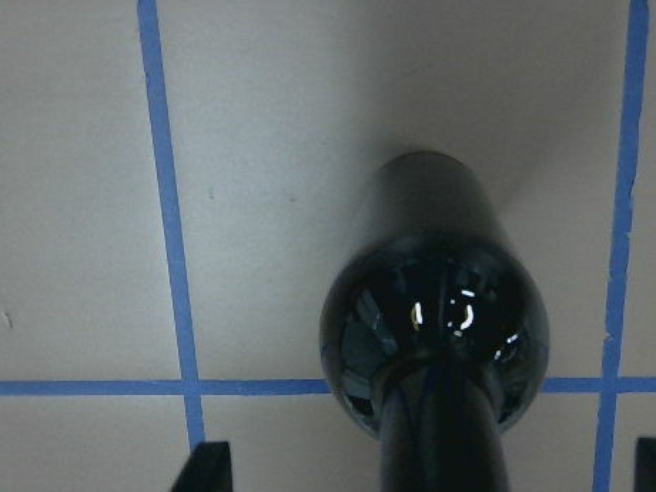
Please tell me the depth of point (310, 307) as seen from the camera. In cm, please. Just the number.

37.4

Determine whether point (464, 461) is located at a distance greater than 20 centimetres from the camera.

No.

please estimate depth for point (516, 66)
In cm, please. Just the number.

31.7

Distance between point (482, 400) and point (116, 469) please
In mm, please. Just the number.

328

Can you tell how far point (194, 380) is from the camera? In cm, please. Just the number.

39.8

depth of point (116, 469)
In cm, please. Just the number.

42.6

